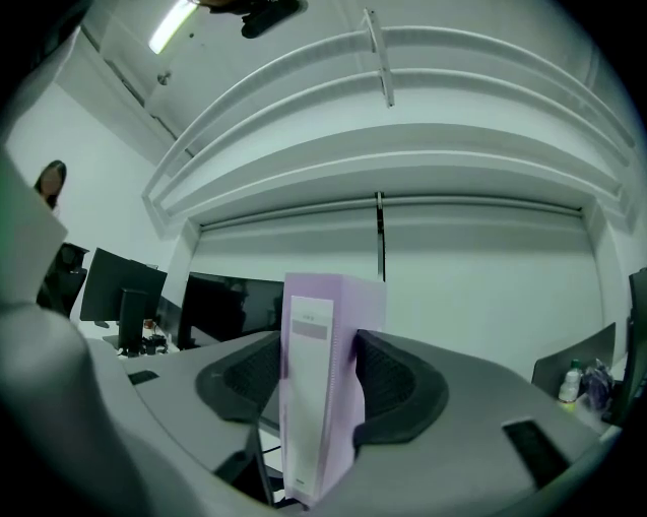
The point at (449, 331) has a depth from the camera of 501 millimeters.
In this image, the depth of the folder at (324, 384) is roughly 85 millimeters.
Going straight from the point at (449, 331) to the point at (399, 331) covers 216 millimeters.
For the point at (382, 252) versus the point at (348, 206), the deeper object is the point at (348, 206).
